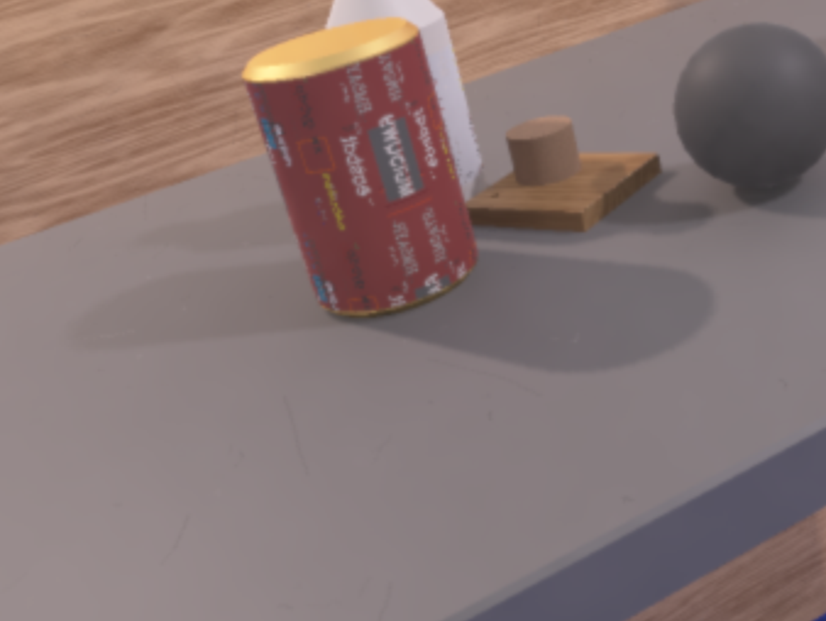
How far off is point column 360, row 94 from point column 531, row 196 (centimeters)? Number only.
12.5
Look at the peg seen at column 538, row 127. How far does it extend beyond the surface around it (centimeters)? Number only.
2.4
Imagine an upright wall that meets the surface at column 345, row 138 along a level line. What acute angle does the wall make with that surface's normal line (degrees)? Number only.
90
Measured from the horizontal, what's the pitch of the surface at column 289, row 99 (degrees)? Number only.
90
